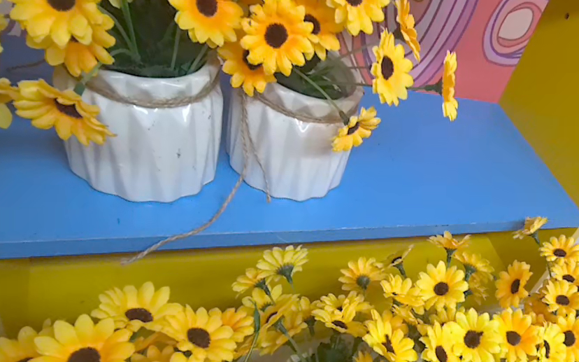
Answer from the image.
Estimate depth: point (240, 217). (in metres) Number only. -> 0.347
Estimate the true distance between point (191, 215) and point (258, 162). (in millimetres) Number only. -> 55
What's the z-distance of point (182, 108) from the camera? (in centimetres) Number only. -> 31.1
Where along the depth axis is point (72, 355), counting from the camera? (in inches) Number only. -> 8.9
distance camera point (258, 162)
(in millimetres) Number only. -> 354
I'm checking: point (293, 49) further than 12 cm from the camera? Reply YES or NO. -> YES.
